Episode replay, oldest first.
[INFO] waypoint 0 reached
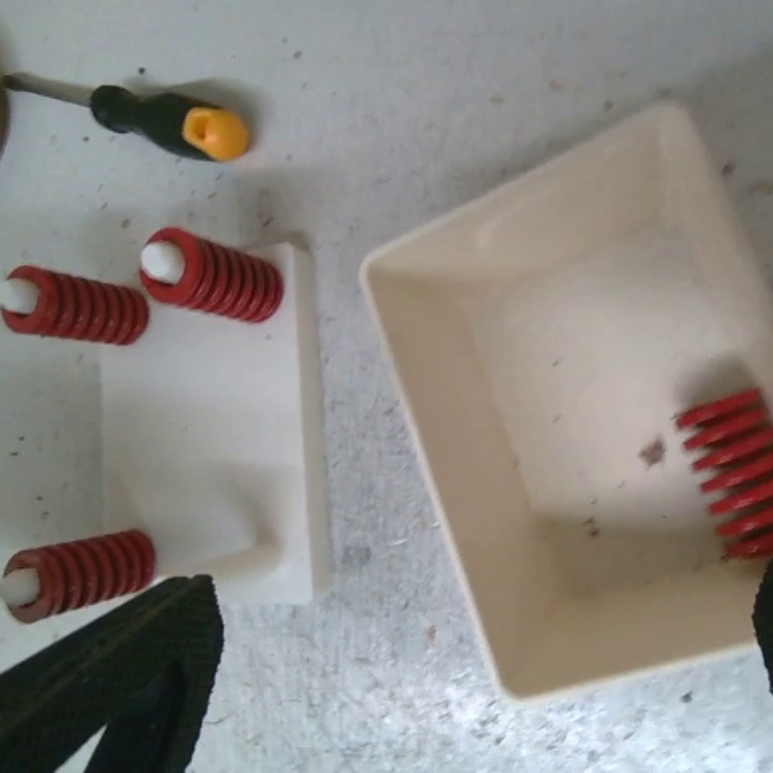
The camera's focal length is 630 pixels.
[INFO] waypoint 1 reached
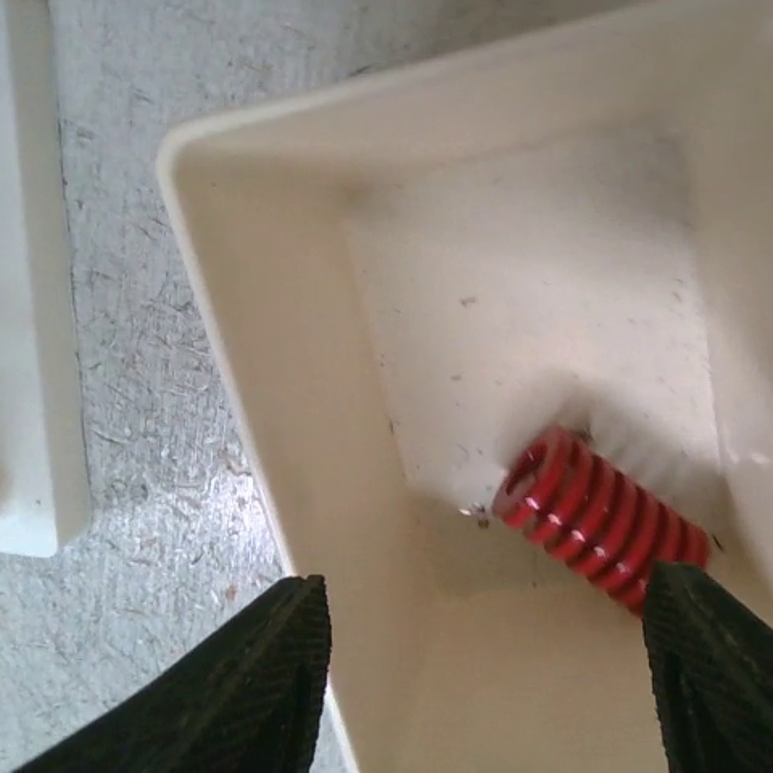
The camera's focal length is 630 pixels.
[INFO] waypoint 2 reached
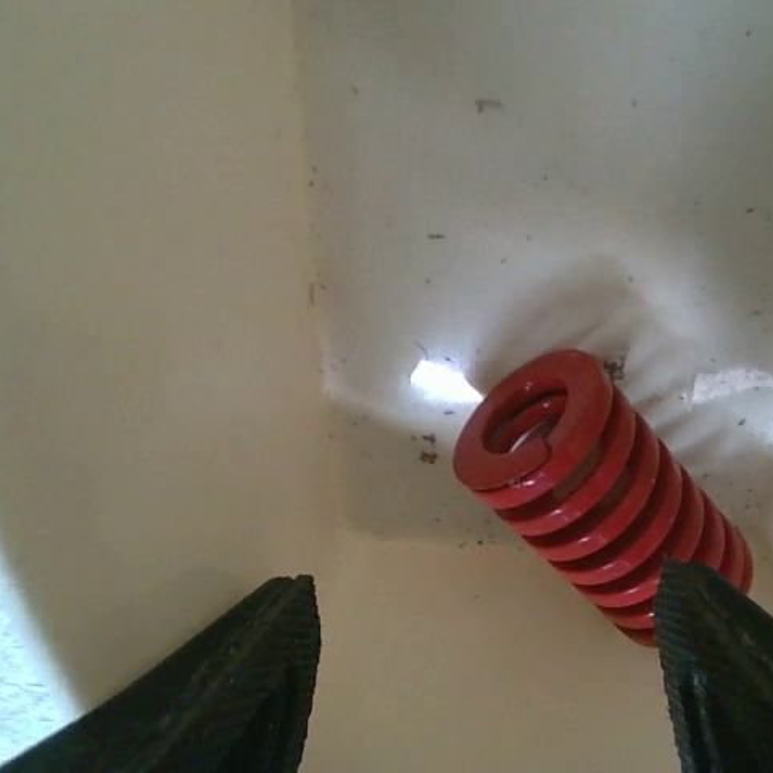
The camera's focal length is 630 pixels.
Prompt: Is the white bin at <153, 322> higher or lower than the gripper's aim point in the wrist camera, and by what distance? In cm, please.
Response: 4.8 centimetres up

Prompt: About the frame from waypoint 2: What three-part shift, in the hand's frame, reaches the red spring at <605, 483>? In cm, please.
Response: 1.9 centimetres right, 1.7 centimetres up, 0.6 centimetres forward

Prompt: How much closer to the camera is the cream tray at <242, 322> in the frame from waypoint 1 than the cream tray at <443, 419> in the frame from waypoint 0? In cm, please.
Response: 8.8 centimetres

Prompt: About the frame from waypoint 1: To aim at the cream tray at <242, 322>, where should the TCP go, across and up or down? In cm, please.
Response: 4.5 centimetres left, 2.9 centimetres up

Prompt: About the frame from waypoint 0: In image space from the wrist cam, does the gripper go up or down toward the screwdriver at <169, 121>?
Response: Up

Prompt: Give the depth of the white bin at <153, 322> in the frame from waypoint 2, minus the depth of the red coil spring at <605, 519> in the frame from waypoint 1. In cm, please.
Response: -8.9 centimetres

